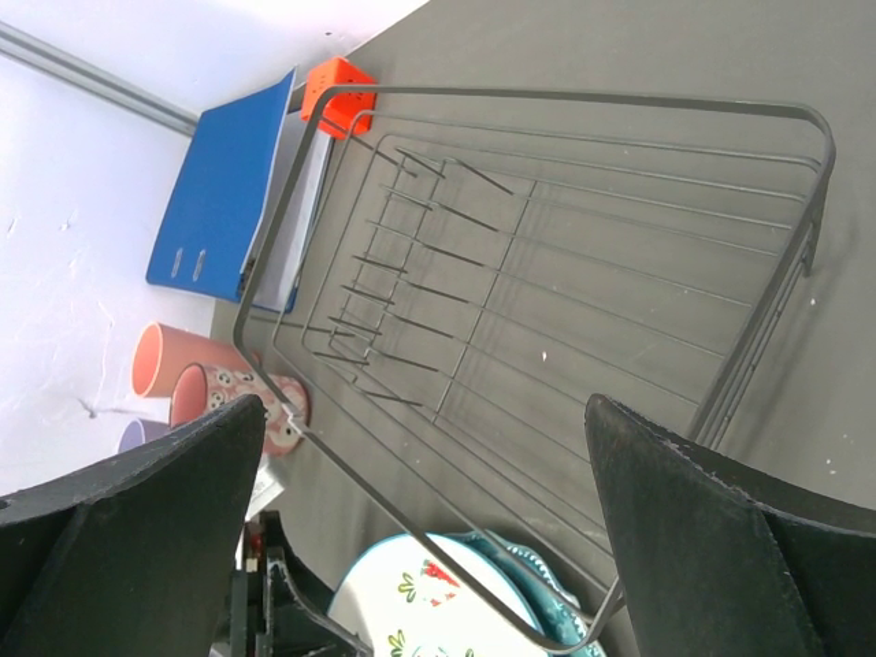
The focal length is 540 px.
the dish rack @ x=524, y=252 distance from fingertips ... 299 millimetres
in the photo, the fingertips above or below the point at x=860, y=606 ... above
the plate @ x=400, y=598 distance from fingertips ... 313 millimetres
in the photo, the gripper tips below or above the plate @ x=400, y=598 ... above
